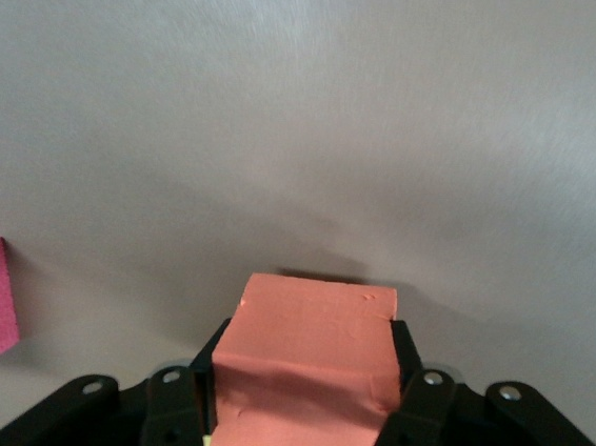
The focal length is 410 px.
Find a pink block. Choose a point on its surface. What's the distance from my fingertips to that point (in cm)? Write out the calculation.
Where the fingertips would meet: pixel (314, 352), depth ≈ 16.4 cm
Pink block: pixel (305, 361), depth ≈ 12.2 cm
Ahead = object depth − fingertip depth = 12.2 − 16.4 = -4.2 cm
Right of the fingertips ≈ 0.0 cm
Down from the fingertips ≈ -1.3 cm
Distance = √(ahead² + right² + down²) = √((-4.2)² + 0.0² + (-1.3)²) = 4.4 cm
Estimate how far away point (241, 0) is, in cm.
16.6
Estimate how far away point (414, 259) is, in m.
0.190
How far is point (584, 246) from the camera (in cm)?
18.4
